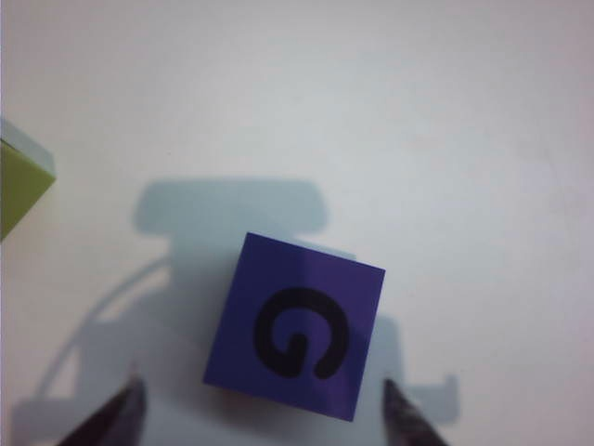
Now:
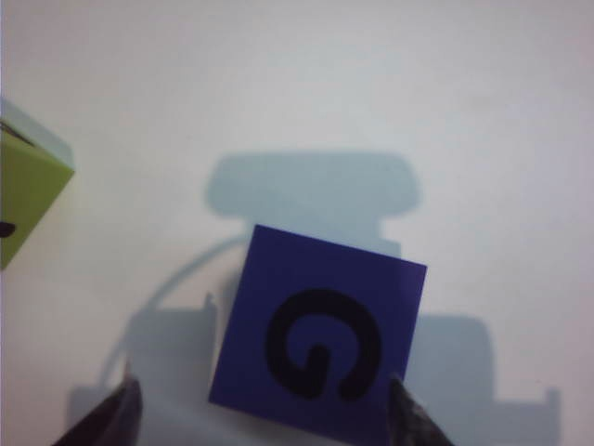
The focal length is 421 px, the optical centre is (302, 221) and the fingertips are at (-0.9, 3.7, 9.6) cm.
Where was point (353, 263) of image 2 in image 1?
[328, 266]
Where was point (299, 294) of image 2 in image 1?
[283, 291]
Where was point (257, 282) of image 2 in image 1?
[248, 281]
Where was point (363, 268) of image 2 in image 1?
[336, 270]
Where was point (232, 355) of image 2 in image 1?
[225, 342]
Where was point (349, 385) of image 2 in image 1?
[322, 366]
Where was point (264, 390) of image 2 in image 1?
[253, 372]
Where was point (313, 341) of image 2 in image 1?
[294, 330]
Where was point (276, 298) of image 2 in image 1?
[264, 294]
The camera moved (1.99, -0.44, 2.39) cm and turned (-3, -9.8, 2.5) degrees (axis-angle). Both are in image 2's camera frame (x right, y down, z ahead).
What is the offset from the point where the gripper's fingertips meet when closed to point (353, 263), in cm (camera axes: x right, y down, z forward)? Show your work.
Match in image 1: (328, 266)
Lens distortion: small
Corrected for the turn = (328, 266) rotated by (3, 9.8, -2.5) degrees = (403, 242)
Disparity in x = 403 - 353 = 50 px
Pixels from centre = 403 - 302 = 101 px
Depth = (focal length * move right - pixels from centre * move ahead) / disparity = (421 * 1.99 - 101 * 2.39) / 50 = (837.79 - 241.39) / 50 = 596.4 / 50 = 11.9 cm
Right of the camera = (x - centre x) * depth / focal length = (353 - 302) * 11.9 / 421 = 1.4 cm
Down from the camera = (y - centre y) * depth / focal length = (263 - 221) * 11.9 / 421 = 1.2 cm
Offset = (right, down, depth) - fingertips = (1.4, 1.2, 11.9) - (-0.9, 3.7, 9.6) = (2.3, -2.5, 2.3) cm
Is that point where the fingertips would close? no
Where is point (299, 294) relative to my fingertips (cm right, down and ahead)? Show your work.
Match in image 1: (283, 291)
Lens distortion: small
Corrected for the turn = (283, 291) rotated by (3, 9.8, -2.5) degrees = (358, 268)
Disparity in x = 358 - 299 = 59 px
Pixels from centre = 358 - 302 = 56 px
Depth = (focal length * move right - pixels from centre * move ahead) / disparity = (421 * 1.99 - 56 * 2.39) / 59 = (837.79 - 133.84) / 59 = 703.95 / 59 = 11.9 cm
Right of the camera = (x - centre x) * depth / focal length = (299 - 302) * 11.9 / 421 = -0.1 cm
Down from the camera = (y - centre y) * depth / focal length = (294 - 221) * 11.9 / 421 = 2.1 cm
Offset = (right, down, depth) - fingertips = (-0.1, 2.1, 11.9) - (-0.9, 3.7, 9.6) = (0.8, -1.6, 2.3) cm
Is that point where the fingertips would close? no
